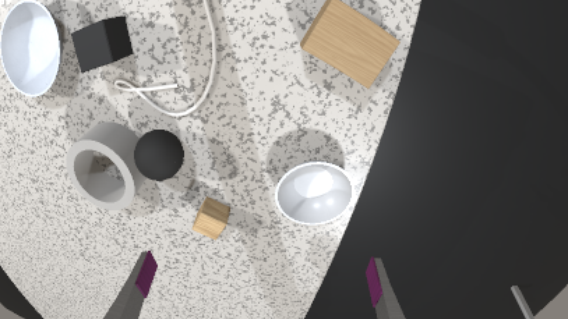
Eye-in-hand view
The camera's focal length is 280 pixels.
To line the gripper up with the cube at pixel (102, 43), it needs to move 15.9 cm to the left.
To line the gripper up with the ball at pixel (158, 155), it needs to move 11.7 cm to the left.
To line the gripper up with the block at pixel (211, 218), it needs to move 7.9 cm to the left.
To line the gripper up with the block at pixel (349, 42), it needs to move 6.3 cm to the right.
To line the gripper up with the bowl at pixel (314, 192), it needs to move 4.6 cm to the right.
